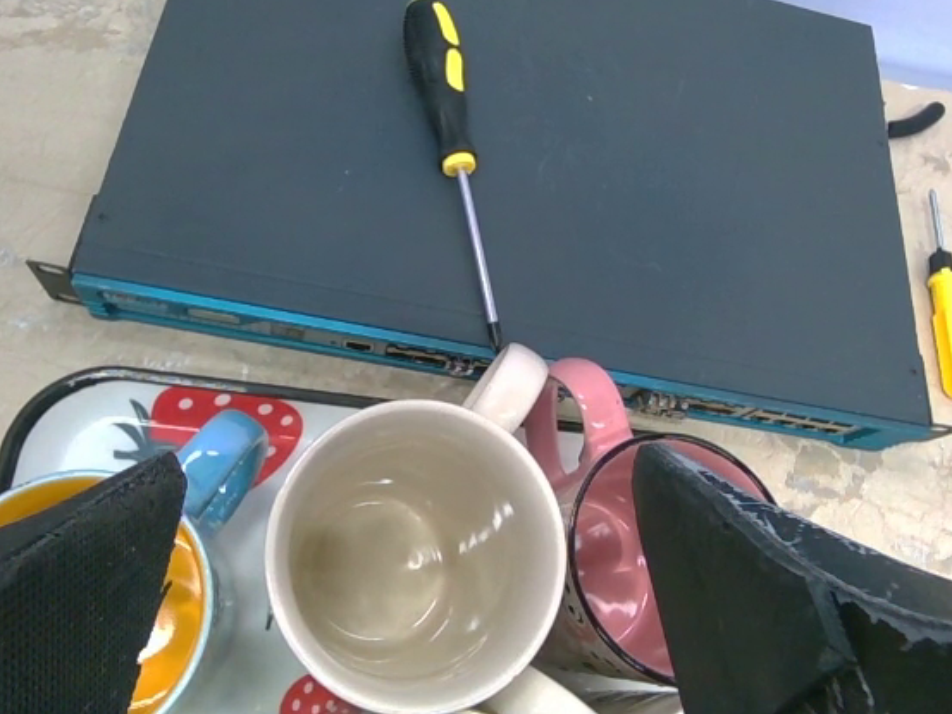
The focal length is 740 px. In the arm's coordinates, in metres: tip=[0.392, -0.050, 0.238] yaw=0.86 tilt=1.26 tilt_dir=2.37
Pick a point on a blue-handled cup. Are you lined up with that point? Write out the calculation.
Blue-handled cup: pixel (224, 453)
Going straight down, the gripper lands at: (343, 576)
Offset right in the picture ≈ -0.050 m
Offset up in the picture ≈ 0.031 m
Picture right, in the arm's axes = (cos(yaw), sin(yaw)) = (cos(0.86), sin(0.86)) = (0.652, 0.758)
Picture up, in the arm's axes = (-sin(yaw), cos(yaw)) = (-0.758, 0.652)
Move = offset right · picture right + offset up · picture up = -0.050 · (0.652, 0.758) + 0.031 · (-0.758, 0.652) = (-0.056, -0.018) m
Target = tip + move = (0.392, -0.050) + (-0.056, -0.018) = (0.336, -0.068) m
Length of the move = √((-0.056)² + (-0.018)²) = 0.059 m
Lined up (within 0.02 m)? 0.059 ≥ 0.02, so no
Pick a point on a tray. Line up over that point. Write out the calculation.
Tray: pixel (104, 418)
Going straight down, the gripper lands at: (343, 576)
Offset right in the picture ≈ -0.116 m
Offset up in the picture ≈ 0.068 m
Picture right, in the arm's axes = (cos(yaw), sin(yaw)) = (cos(0.86), sin(0.86)) = (0.652, 0.758)
Picture up, in the arm's axes = (-sin(yaw), cos(yaw)) = (-0.758, 0.652)
Move = offset right · picture right + offset up · picture up = -0.116 · (0.652, 0.758) + 0.068 · (-0.758, 0.652) = (-0.127, -0.044) m
Target = tip + move = (0.392, -0.050) + (-0.127, -0.044) = (0.265, -0.094) m
Length of the move = √((-0.127)² + (-0.044)²) = 0.134 m
Lined up before the move (within 0.02 m)? 0.134 ≥ 0.02, so no
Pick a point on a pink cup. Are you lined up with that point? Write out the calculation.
Pink cup: pixel (605, 639)
Going straight down, the gripper lands at: (343, 576)
Offset right in the picture ≈ 0.078 m
Offset up in the picture ≈ -0.029 m
Picture right, in the arm's axes = (cos(yaw), sin(yaw)) = (cos(0.86), sin(0.86)) = (0.652, 0.758)
Picture up, in the arm's axes = (-sin(yaw), cos(yaw)) = (-0.758, 0.652)
Move = offset right · picture right + offset up · picture up = 0.078 · (0.652, 0.758) + (-0.029) · (-0.758, 0.652) = (0.073, 0.040) m
Target = tip + move = (0.392, -0.050) + (0.073, 0.040) = (0.465, -0.010) m
Length of the move = √(0.073² + 0.040²) = 0.083 m
Lined up (within 0.02 m)? 0.083 ≥ 0.02, so no
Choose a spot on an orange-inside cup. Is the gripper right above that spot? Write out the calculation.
Orange-inside cup: pixel (169, 654)
Going straight down, the gripper lands at: (343, 576)
Offset right in the picture ≈ -0.058 m
Offset up in the picture ≈ -0.035 m
Picture right, in the arm's axes = (cos(yaw), sin(yaw)) = (cos(0.86), sin(0.86)) = (0.652, 0.758)
Picture up, in the arm's axes = (-sin(yaw), cos(yaw)) = (-0.758, 0.652)
Move = offset right · picture right + offset up · picture up = -0.058 · (0.652, 0.758) + (-0.035) · (-0.758, 0.652) = (-0.011, -0.067) m
Target = tip + move = (0.392, -0.050) + (-0.011, -0.067) = (0.381, -0.117) m
Length of the move = √((-0.011)² + (-0.067)²) = 0.068 m
Lined up (within 0.02 m)? 0.068 ≥ 0.02, so no
